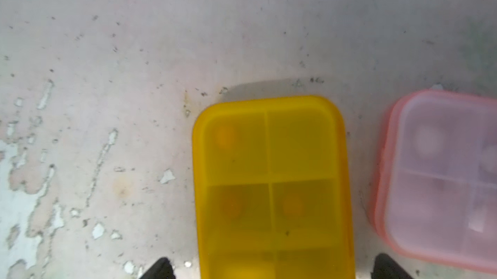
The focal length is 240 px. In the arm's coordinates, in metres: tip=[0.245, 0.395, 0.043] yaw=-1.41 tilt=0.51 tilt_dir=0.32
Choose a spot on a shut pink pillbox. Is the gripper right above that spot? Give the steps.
Shut pink pillbox: pixel (466, 182)
Going straight down, the gripper lands at: (268, 263)
Offset right in the picture ≈ 0.085 m
Offset up in the picture ≈ 0.031 m
Picture right, in the arm's axes = (cos(yaw), sin(yaw)) = (cos(-1.41), sin(-1.41)) = (0.160, -0.987)
Picture up, in the arm's axes = (-sin(yaw), cos(yaw)) = (0.987, 0.160)
Move = offset right × picture right + offset up × picture up = 0.085 × (0.160, -0.987) + 0.031 × (0.987, 0.160) = (0.044, -0.079) m
Target = tip + move = (0.245, 0.395) + (0.044, -0.079) = (0.289, 0.316) m
Distance to move = √(0.044² + (-0.079)²) = 0.090 m
Lined up (within 0.02 m)? 0.090 ≥ 0.02, so no
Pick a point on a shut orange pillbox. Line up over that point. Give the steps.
Shut orange pillbox: pixel (273, 211)
Going straight down, the gripper lands at: (268, 263)
Offset right in the picture ≈ 0.002 m
Offset up in the picture ≈ 0.020 m
Picture right, in the arm's axes = (cos(yaw), sin(yaw)) = (cos(-1.41), sin(-1.41)) = (0.160, -0.987)
Picture up, in the arm's axes = (-sin(yaw), cos(yaw)) = (0.987, 0.160)
Move = offset right × picture right + offset up × picture up = 0.002 × (0.160, -0.987) + 0.020 × (0.987, 0.160) = (0.020, 0.001) m
Target = tip + move = (0.245, 0.395) + (0.020, 0.001) = (0.265, 0.396) m
Distance to move = √(0.020² + 0.001²) = 0.02002 m
Lined up before moving (within 0.02 m)? 0.02002 ≥ 0.02, so no
